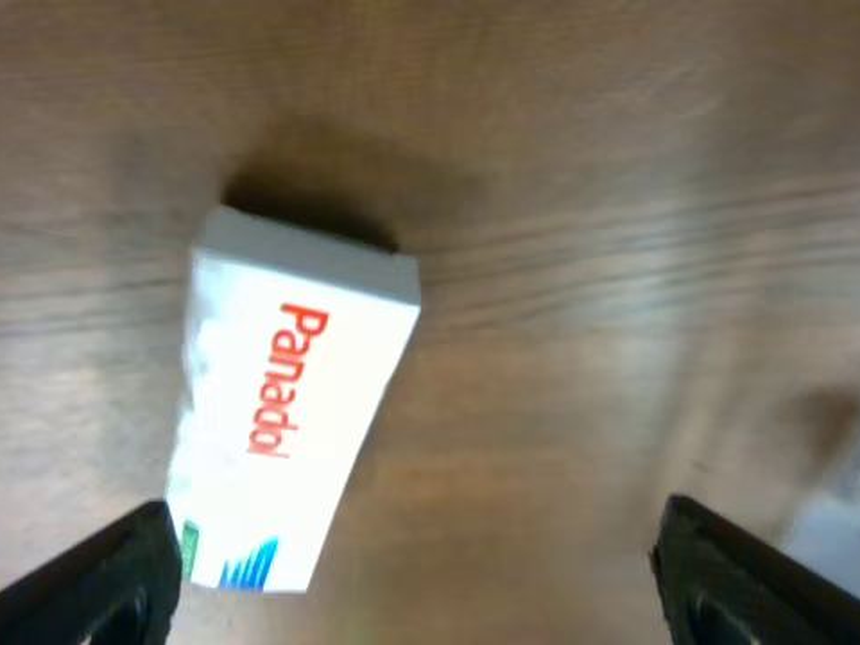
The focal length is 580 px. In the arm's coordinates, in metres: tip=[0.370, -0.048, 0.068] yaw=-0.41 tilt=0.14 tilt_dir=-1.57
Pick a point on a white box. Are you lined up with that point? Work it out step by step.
White box: at (303, 312)
Spot straight below the gripper: (407, 348)
Offset right in the image ≈ -0.023 m
Offset up in the image ≈ 0.012 m
Image right, in the arm's axes = (cos(yaw), sin(yaw)) = (cos(-0.41), sin(-0.41)) = (0.917, -0.399)
Image up, in the arm's axes = (-sin(yaw), cos(yaw)) = (0.399, 0.917)
Move = offset right × image right + offset up × image up = -0.023 × (0.917, -0.399) + 0.012 × (0.399, 0.917) = (-0.016, 0.020) m
Goal = tip + move = (0.370, -0.048) + (-0.016, 0.020) = (0.354, -0.028) m
Length of the move = √((-0.016)² + 0.020²) = 0.026 m
Lined up (within 0.02 m)? 0.026 ≥ 0.02, so no
